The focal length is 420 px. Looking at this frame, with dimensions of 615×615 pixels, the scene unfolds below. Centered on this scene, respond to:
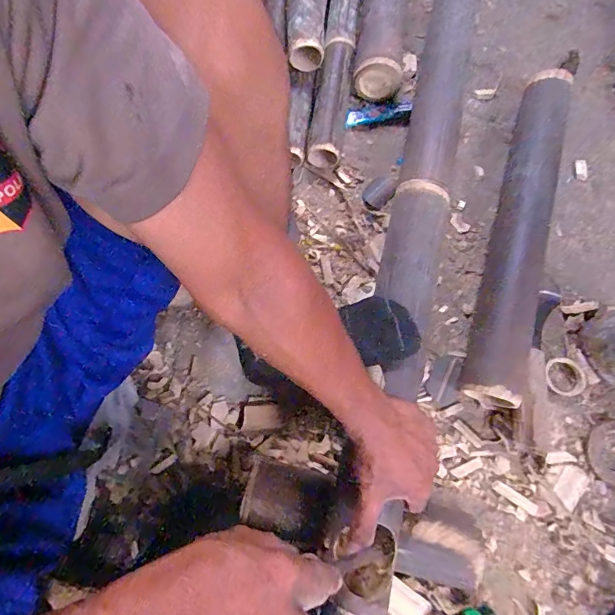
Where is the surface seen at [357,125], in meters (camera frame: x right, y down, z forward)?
(0.090, -0.337, 0.746)

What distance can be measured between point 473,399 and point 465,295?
153 millimetres

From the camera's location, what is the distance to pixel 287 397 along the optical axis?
605 mm

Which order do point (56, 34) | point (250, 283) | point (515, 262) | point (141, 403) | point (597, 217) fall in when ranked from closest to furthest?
point (56, 34) → point (250, 283) → point (141, 403) → point (515, 262) → point (597, 217)

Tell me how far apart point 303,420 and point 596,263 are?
56.9 centimetres

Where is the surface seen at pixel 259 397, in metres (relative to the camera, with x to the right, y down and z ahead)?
(-0.071, 0.126, 0.607)

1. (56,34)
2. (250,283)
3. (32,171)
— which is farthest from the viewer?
(250,283)

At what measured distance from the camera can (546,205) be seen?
25.89 inches

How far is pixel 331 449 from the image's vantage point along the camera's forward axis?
585 millimetres

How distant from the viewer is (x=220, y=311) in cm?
30.8

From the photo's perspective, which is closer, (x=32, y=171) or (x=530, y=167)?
(x=32, y=171)

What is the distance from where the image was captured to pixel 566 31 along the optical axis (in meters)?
0.89

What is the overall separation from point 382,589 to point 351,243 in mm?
442

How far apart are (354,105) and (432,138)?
155mm

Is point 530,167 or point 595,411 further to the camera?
point 530,167

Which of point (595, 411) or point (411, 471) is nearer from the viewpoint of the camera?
point (411, 471)

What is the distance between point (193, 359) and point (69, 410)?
231 mm

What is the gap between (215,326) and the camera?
63.3 centimetres

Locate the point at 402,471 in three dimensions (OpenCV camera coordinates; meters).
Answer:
(0.096, 0.167, 0.460)

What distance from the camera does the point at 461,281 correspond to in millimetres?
671

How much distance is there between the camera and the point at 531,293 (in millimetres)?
655

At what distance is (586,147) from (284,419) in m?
0.69

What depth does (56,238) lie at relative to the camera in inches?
9.34
